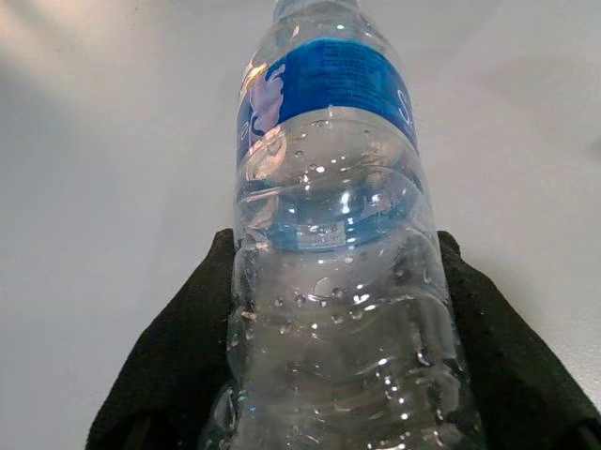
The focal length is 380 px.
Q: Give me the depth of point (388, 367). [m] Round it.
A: Close to 0.07 meters.
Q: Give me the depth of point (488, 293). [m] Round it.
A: 0.07 meters from the camera.
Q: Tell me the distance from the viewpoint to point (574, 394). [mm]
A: Maybe 59 millimeters.
